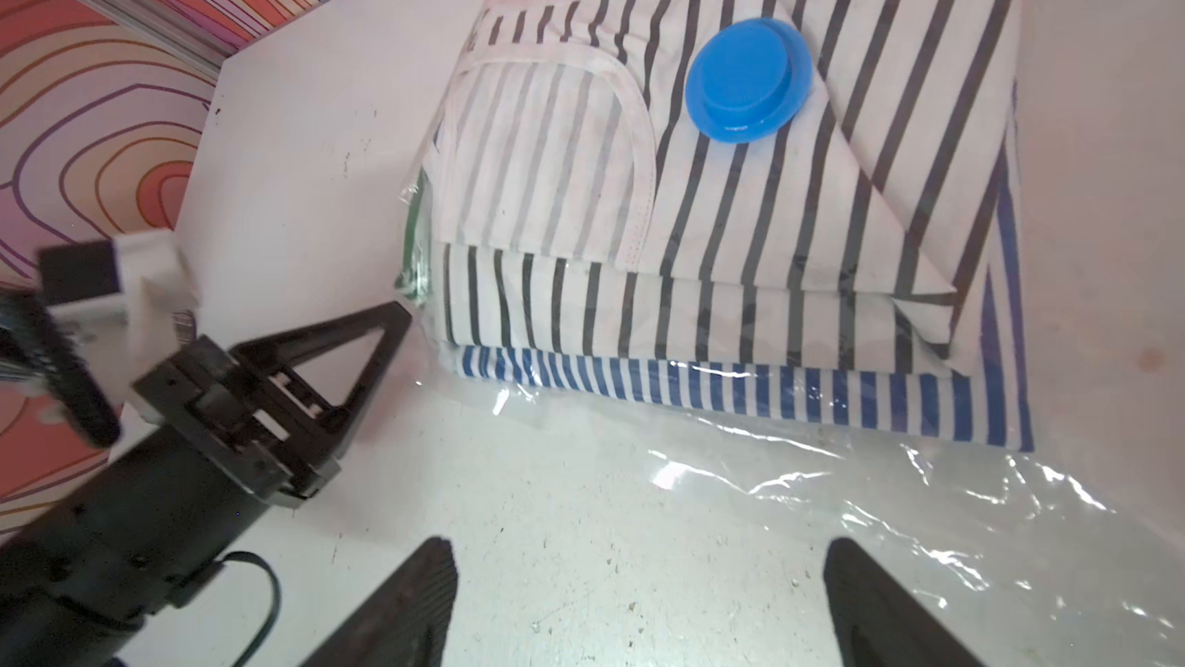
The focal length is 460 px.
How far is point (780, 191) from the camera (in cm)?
18.8
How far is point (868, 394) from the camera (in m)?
0.184
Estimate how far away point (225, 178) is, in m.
0.511
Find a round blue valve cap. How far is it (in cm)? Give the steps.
Position in the image: (749, 81)
Opposite edges: (723, 30), (774, 131)
Apparent size = sqrt((774 - 723)^2 + (131 - 30)^2) = 113 px
Actual size ≈ 4.8 cm
Depth = focal length * actual size / apparent size = 460 * 4.8 / 113 = 19.5 cm
